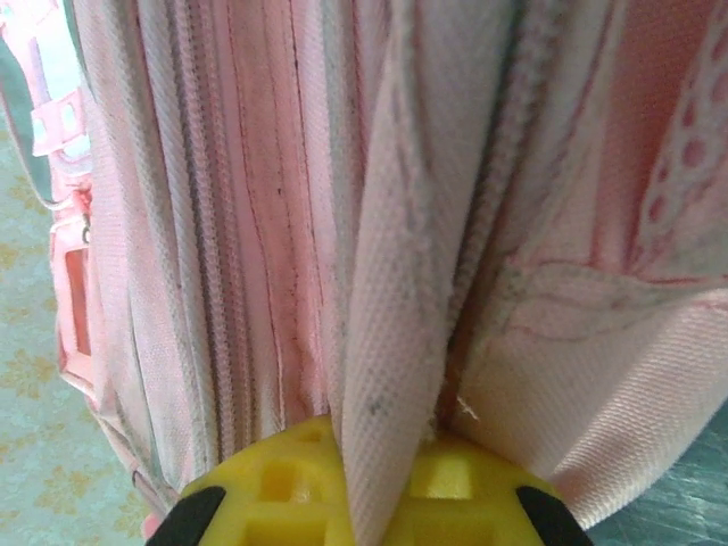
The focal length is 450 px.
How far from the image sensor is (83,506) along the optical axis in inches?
20.49

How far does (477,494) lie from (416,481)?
0.039ft

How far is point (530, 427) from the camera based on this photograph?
2.95 inches

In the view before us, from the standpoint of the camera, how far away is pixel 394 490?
0.197 feet

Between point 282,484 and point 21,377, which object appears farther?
point 21,377

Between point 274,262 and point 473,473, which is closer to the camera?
point 473,473

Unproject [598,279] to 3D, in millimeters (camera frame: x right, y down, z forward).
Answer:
(35, 2, 66)

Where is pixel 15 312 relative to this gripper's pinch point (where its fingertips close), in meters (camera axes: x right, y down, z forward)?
(-0.412, 0.015, 0.419)

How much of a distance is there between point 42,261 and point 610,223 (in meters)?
0.639

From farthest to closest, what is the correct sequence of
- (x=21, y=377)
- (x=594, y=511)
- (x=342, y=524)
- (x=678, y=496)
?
(x=21, y=377), (x=678, y=496), (x=594, y=511), (x=342, y=524)

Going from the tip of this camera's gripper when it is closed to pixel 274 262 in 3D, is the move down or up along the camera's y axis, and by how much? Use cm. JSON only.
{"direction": "up", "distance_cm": 3.7}

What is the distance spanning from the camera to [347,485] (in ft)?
0.203

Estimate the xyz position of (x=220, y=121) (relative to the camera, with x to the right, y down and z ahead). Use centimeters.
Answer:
(-2.8, -2.8, 8.2)

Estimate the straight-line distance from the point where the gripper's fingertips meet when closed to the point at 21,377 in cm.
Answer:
58.1

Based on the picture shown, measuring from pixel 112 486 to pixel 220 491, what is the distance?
60.8 centimetres

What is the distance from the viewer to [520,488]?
63 millimetres

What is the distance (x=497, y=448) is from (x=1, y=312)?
0.615 m

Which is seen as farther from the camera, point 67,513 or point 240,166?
point 67,513

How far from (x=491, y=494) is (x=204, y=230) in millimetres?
68

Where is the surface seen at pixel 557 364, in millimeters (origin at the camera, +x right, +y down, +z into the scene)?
(30, 15, 70)

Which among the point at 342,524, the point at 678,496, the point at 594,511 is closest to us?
the point at 342,524

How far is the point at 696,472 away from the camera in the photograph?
10.5cm

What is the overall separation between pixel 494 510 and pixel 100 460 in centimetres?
62.4

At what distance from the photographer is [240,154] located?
3.35 inches

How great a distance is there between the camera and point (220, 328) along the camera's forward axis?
0.306ft

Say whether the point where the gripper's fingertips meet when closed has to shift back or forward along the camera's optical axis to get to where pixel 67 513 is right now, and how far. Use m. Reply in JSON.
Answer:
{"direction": "forward", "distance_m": 0.417}

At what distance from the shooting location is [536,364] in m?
0.071
